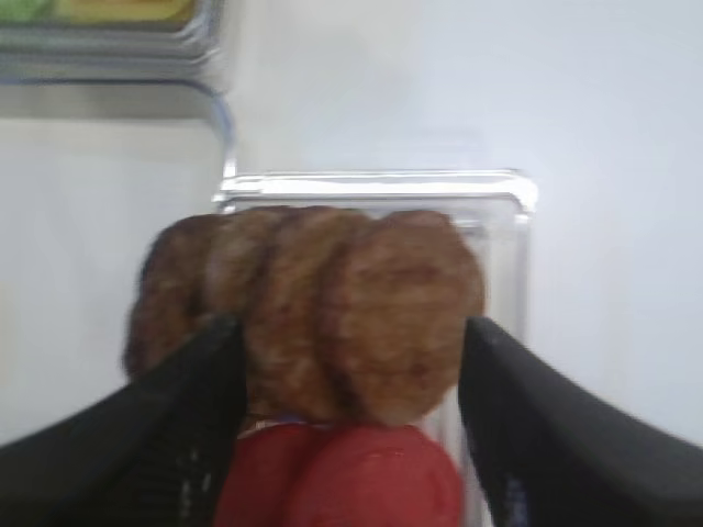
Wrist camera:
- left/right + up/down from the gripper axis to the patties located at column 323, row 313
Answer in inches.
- Move the gripper 0.4 in left and 1.2 in down.
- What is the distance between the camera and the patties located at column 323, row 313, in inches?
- 8.0 in, roughly.
